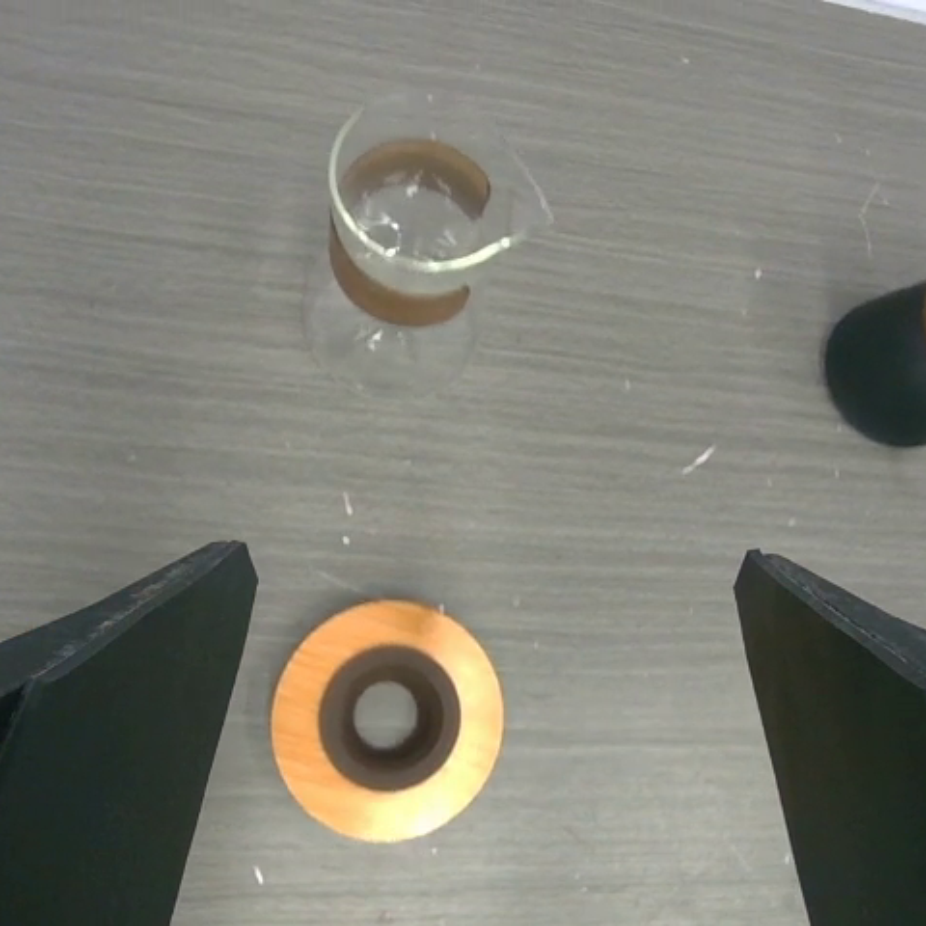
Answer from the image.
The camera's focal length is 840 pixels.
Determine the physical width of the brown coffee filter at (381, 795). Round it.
Just about 10cm.
